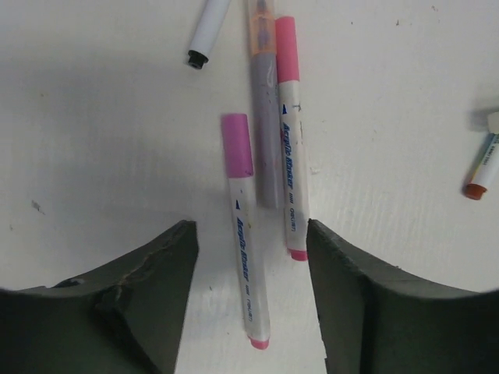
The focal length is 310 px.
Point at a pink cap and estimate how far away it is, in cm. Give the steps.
Pixel: (287, 48)
Edges: (284, 16), (288, 80)
Span in the image = sqrt((288 - 284)^2 + (80 - 16)^2) = 64 px
Actual span: about 3.0 cm
Distance = focal length * actual span / span in the image = 310 * 3.0 / 64 = 14.5 cm
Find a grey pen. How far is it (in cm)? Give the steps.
Pixel: (263, 93)
Edges: (252, 104), (277, 103)
Span in the image = sqrt((277 - 252)^2 + (104 - 103)^2) = 25 px
Actual span: about 1.2 cm
Distance = focal length * actual span / span in the image = 310 * 1.2 / 25 = 14.9 cm
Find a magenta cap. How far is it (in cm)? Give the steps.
Pixel: (236, 145)
Edges: (233, 114), (240, 178)
Span in the image = sqrt((240 - 233)^2 + (178 - 114)^2) = 64 px
Actual span: about 3.1 cm
Distance = focal length * actual span / span in the image = 310 * 3.1 / 64 = 15.0 cm
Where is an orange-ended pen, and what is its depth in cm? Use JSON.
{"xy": [483, 167], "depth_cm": 19.0}
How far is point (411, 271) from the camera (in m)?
0.192
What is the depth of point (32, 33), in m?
0.126
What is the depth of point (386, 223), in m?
0.183
